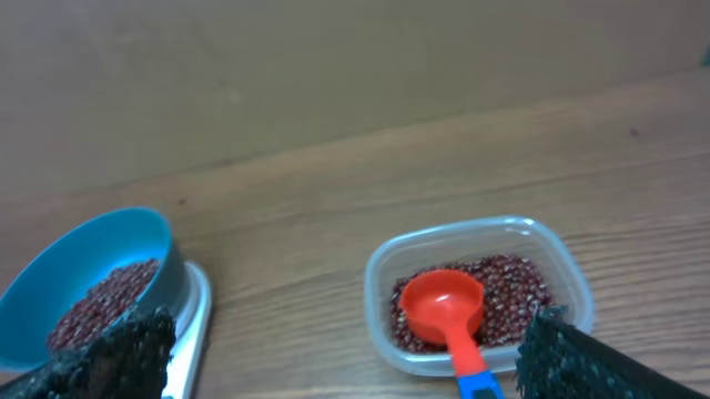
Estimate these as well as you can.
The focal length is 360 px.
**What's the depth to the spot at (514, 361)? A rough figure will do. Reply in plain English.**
233 mm.

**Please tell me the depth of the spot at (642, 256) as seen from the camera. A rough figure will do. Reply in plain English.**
That's 331 mm.

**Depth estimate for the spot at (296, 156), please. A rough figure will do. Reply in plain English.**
Roughly 571 mm.

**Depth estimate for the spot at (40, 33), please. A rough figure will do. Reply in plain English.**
Looks like 458 mm.

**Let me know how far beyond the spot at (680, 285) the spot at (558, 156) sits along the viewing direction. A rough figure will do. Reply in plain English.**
Looks like 137 mm.

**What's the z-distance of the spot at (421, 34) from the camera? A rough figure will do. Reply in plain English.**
Roughly 469 mm.

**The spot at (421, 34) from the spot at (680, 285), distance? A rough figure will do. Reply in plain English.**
Straight line: 382 mm.

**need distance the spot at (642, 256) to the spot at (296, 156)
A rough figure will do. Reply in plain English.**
Around 447 mm.

